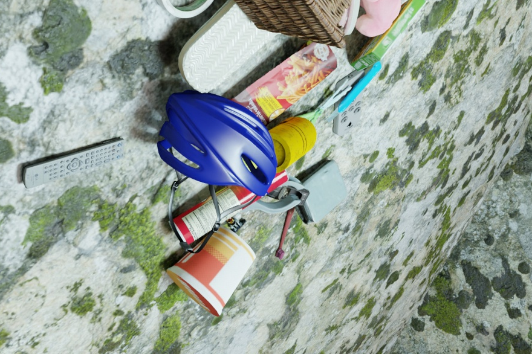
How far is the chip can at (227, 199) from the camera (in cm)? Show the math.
Edge pixels: (180, 234), (284, 171)
Real size across the view ≈ 21.2 cm
Size in the image = sqrt((284 - 180)^2 + (234 - 171)^2) = 122 px
Focal length ≈ 550 px
Distance from the camera = focal length * real size / size in the image = 550 * 21.2 / 122 = 95.6 cm
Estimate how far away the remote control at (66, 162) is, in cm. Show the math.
Edge pixels: (22, 178), (123, 145)
Real size across the view ≈ 13.5 cm
Size in the image = sqrt((123 - 22)^2 + (178 - 145)^2) = 106 px
Distance from the camera = focal length * real size / size in the image = 550 * 13.5 / 106 = 70.0 cm
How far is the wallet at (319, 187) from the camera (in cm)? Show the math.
Edge pixels: (299, 211), (340, 174)
Real size across the view ≈ 12.1 cm
Size in the image = sqrt((340 - 299)^2 + (211 - 174)^2) = 55 px
Distance from the camera = focal length * real size / size in the image = 550 * 12.1 / 55 = 121.0 cm
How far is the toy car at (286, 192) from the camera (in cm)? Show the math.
Edge pixels: (268, 192), (306, 199)
Real size across the view ≈ 7.8 cm
Size in the image = sqrt((306 - 268)^2 + (199 - 192)^2) = 39 px
Distance from the camera = focal length * real size / size in the image = 550 * 7.8 / 39 = 110.0 cm
